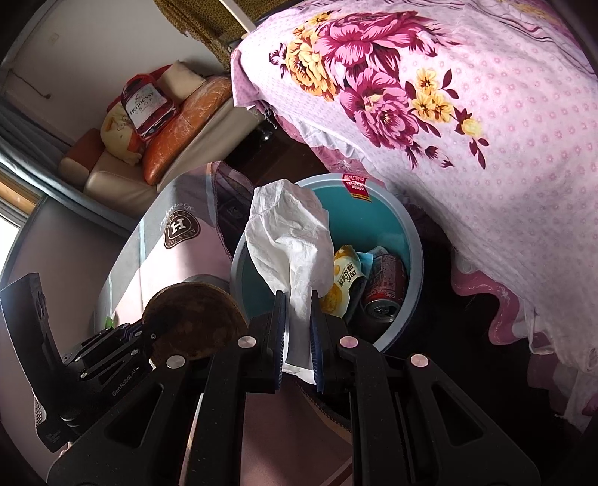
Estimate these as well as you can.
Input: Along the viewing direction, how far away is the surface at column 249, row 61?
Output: Somewhere near 37.6 centimetres.
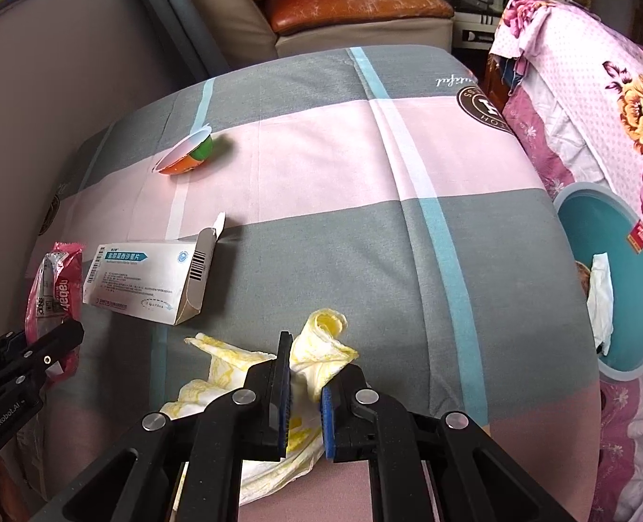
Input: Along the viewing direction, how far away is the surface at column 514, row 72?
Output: Somewhere near 44.6 centimetres.
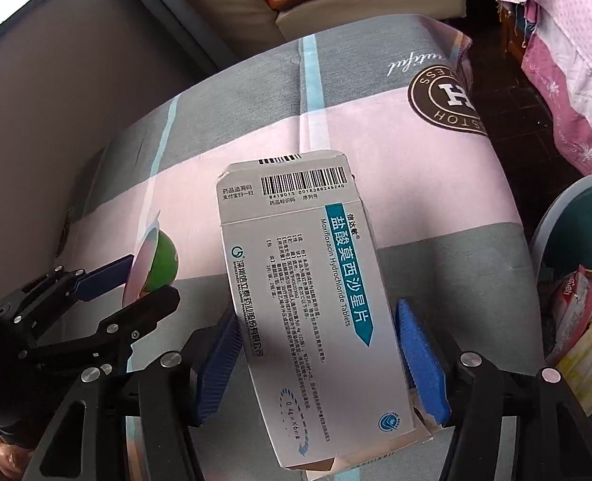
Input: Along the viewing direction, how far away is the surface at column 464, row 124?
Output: Somewhere near 16.9 centimetres.
